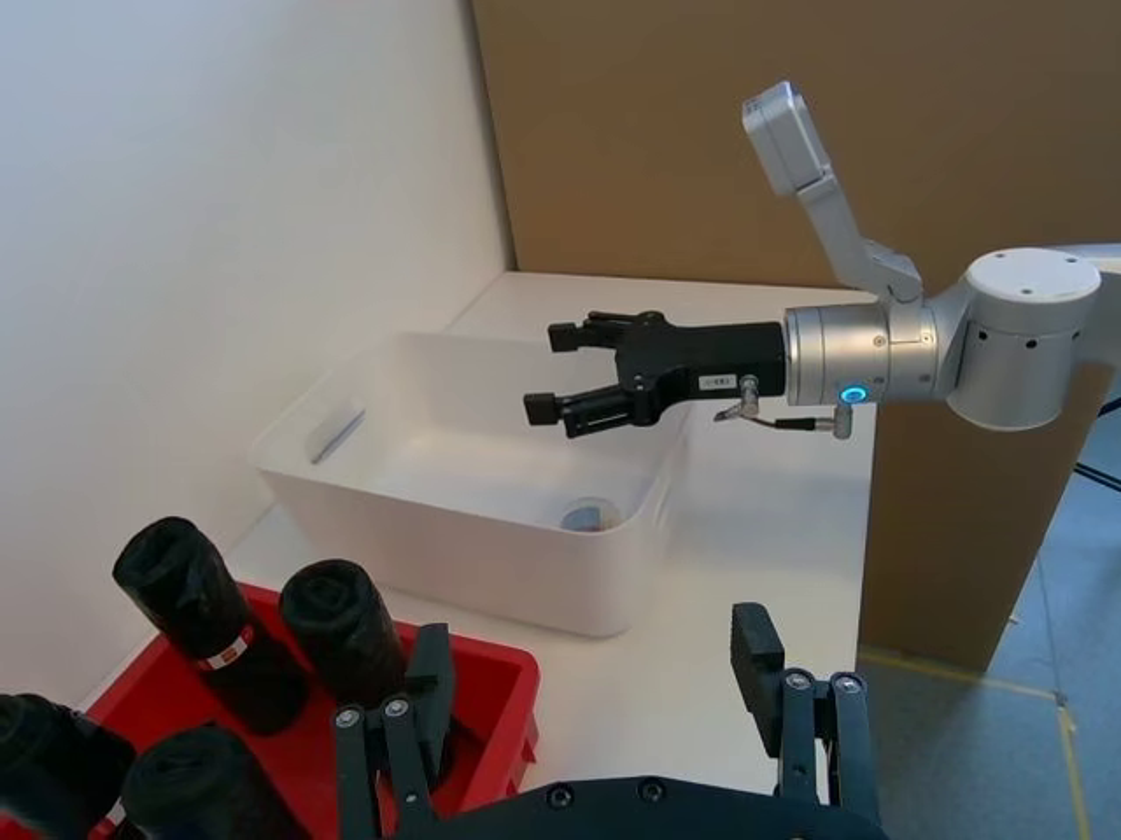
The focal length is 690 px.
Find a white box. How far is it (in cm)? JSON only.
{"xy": [410, 468], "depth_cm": 64.0}
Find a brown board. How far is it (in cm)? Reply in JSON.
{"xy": [967, 114], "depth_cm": 66.0}
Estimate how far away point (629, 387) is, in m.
0.39
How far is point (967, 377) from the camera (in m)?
0.37
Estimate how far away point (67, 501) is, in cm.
45.3
